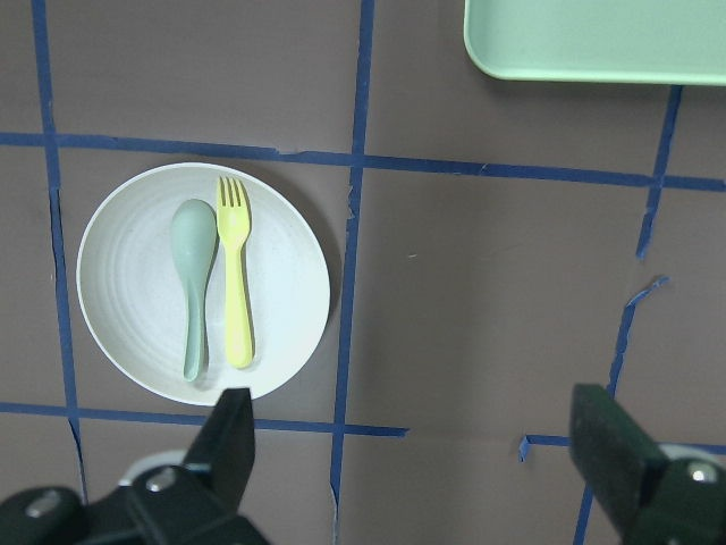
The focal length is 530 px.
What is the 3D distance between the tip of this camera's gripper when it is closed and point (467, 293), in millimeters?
291

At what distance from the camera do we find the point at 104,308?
0.43 meters

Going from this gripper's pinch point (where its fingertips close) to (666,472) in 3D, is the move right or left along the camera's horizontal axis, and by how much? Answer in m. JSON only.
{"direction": "right", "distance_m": 0.047}

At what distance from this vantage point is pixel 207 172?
0.41 meters

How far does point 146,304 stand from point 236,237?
0.10 m

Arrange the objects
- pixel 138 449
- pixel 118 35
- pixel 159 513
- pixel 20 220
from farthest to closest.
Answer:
pixel 138 449 > pixel 20 220 > pixel 118 35 > pixel 159 513

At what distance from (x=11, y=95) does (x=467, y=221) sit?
1.188ft

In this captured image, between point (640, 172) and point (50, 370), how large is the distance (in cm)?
51.9

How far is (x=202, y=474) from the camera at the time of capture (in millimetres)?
108

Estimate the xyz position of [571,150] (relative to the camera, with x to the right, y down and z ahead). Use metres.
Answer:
(0.154, -0.094, 0.412)

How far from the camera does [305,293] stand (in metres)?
0.43

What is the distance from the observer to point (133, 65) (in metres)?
0.39

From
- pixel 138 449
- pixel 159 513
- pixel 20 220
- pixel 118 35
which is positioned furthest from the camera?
pixel 138 449

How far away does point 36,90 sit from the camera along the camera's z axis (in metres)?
0.40

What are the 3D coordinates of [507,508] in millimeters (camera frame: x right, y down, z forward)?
(127, 222, 497)

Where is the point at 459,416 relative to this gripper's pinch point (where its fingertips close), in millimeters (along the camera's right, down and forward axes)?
(66, 90, 312)

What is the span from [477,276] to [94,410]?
355 millimetres

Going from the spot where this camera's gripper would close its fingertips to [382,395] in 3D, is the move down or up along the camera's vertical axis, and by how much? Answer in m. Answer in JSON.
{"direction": "down", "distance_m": 0.071}

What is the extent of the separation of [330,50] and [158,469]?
0.35 m

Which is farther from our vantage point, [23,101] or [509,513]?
[509,513]

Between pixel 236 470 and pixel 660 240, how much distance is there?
16.17 inches

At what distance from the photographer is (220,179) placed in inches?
16.07

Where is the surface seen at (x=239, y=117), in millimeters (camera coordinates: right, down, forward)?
(-101, -117, 405)

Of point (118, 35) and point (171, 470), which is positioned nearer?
point (171, 470)

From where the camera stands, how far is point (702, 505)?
90 mm

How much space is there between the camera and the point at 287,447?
1.574ft
